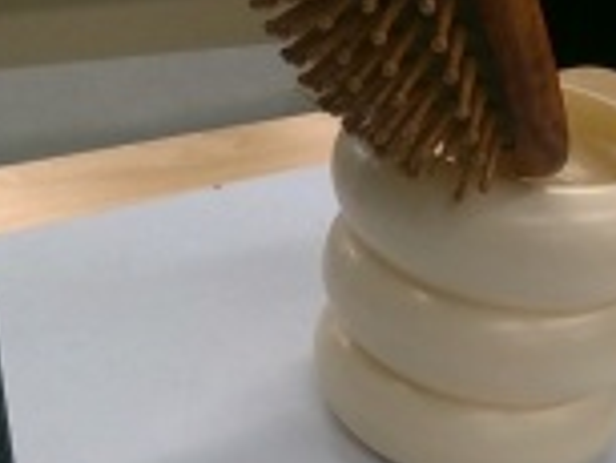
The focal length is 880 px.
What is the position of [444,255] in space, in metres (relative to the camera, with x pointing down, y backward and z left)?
(0.006, -0.219, -0.035)

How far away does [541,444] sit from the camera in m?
0.244

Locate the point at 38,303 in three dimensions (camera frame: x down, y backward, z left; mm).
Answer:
(27, -325, 99)

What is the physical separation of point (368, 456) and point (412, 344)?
50 millimetres

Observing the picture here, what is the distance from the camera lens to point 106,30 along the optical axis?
1538mm

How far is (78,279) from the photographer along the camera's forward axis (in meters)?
0.341

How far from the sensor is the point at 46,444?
0.262 metres

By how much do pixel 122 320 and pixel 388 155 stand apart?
147 mm

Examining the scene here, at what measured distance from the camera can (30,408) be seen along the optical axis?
27.6 centimetres

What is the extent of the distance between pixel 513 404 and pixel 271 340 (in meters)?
0.105

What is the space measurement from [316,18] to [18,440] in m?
0.159

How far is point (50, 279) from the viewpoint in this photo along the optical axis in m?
0.340

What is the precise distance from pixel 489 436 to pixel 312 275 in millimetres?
130

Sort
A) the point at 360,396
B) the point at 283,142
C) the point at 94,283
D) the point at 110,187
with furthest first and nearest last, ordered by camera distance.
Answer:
the point at 283,142, the point at 110,187, the point at 94,283, the point at 360,396

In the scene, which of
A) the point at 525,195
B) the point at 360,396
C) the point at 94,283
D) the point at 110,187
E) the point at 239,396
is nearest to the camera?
the point at 525,195

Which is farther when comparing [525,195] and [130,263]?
[130,263]

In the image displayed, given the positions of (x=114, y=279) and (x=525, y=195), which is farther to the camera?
(x=114, y=279)

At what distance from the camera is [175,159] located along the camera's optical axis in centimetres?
48.3

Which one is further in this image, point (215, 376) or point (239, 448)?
point (215, 376)

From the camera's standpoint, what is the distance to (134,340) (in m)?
0.310

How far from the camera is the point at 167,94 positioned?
7.040 feet

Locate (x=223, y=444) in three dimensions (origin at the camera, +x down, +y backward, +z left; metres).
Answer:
(0.066, -0.267, 0.026)

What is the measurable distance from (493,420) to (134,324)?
0.140 m
